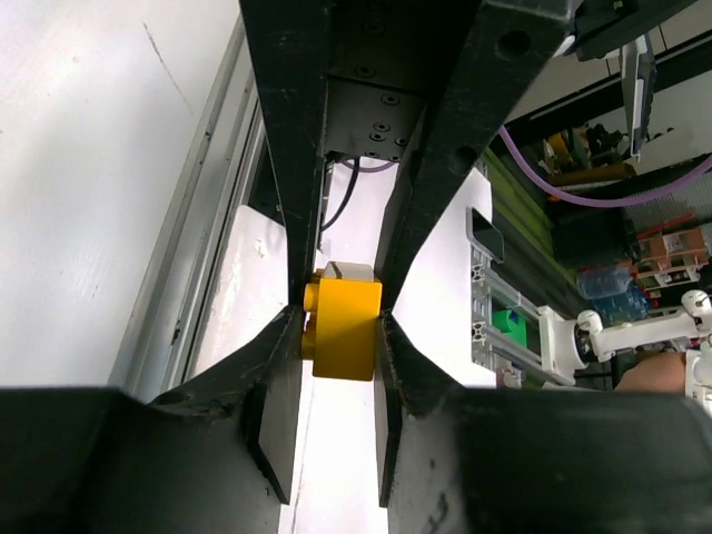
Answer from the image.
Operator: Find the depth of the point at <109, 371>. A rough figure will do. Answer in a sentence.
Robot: The estimated depth of the point at <109, 371> from the camera is 35 centimeters.
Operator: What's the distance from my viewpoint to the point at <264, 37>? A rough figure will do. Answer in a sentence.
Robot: Along the camera's viewing axis, the point at <264, 37> is 10 centimeters out.
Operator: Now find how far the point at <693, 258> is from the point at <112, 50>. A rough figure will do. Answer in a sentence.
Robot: From the point at <112, 50> to the point at <693, 258> it is 491 centimeters.
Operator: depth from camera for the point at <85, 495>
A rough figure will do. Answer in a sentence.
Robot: The depth of the point at <85, 495> is 3 centimeters.
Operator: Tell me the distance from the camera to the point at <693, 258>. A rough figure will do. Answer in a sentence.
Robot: The point at <693, 258> sits 400 centimeters from the camera.
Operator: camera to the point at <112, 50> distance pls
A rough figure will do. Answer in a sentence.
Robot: Along the camera's viewing axis, the point at <112, 50> is 41 centimeters out.
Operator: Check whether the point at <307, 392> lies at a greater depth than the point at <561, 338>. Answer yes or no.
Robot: No.
